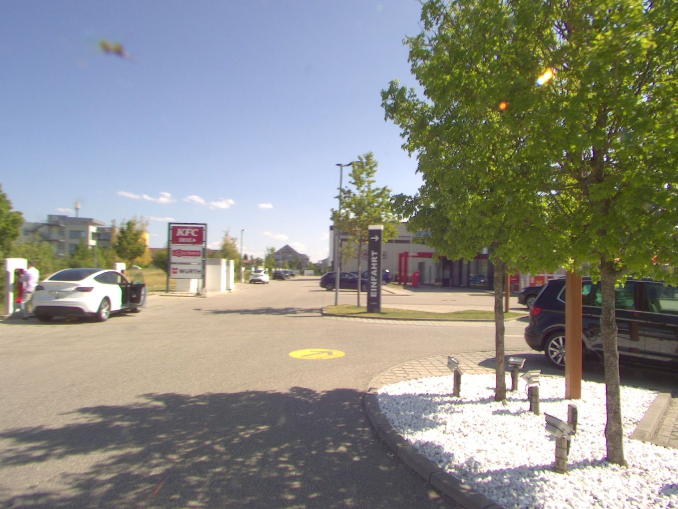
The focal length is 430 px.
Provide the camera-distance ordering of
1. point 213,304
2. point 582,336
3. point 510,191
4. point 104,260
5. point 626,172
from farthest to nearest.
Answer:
point 104,260 → point 213,304 → point 582,336 → point 626,172 → point 510,191

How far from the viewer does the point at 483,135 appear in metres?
2.92

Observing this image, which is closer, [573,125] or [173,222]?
[573,125]

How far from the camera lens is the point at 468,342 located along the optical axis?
32.3ft

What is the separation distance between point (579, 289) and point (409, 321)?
30.0ft

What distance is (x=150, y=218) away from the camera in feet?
238

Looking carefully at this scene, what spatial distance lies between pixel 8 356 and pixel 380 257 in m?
10.7

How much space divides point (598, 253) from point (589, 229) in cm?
34

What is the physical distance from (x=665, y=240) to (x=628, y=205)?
0.29m

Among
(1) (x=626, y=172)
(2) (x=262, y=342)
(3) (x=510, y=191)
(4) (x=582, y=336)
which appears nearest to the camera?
(3) (x=510, y=191)

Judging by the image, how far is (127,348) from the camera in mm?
8804

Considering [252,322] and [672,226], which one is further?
[252,322]

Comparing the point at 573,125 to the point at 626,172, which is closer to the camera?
the point at 573,125

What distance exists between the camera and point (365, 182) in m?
17.9

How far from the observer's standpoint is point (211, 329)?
11590mm

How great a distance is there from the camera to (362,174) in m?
17.5

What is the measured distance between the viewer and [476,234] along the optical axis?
4.06 meters

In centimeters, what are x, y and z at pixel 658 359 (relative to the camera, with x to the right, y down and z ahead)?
(467, 148, 619)

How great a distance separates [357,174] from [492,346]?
32.2ft

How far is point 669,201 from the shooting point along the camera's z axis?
8.32ft

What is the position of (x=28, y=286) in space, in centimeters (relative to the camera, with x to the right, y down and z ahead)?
(-980, 98, 1379)

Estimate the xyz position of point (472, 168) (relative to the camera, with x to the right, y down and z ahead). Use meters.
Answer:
(1.10, -0.67, 3.54)

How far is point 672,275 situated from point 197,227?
89.2ft
